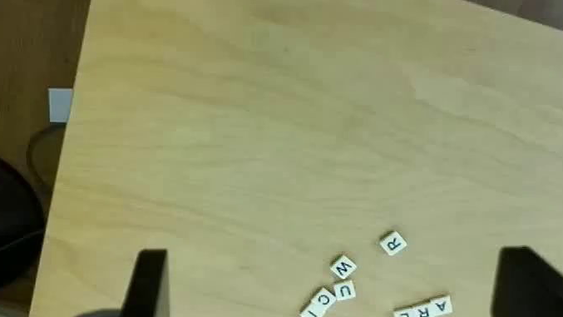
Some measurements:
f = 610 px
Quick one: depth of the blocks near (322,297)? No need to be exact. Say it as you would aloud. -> sixty-one centimetres
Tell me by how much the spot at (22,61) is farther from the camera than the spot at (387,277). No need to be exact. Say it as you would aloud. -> sixty centimetres
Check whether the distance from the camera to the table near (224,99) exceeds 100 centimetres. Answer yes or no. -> no
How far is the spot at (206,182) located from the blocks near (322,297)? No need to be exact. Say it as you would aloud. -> sixteen centimetres
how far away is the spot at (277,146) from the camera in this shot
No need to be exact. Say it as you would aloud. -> fifty-six centimetres
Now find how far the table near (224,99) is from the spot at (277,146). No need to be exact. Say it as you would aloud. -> six centimetres
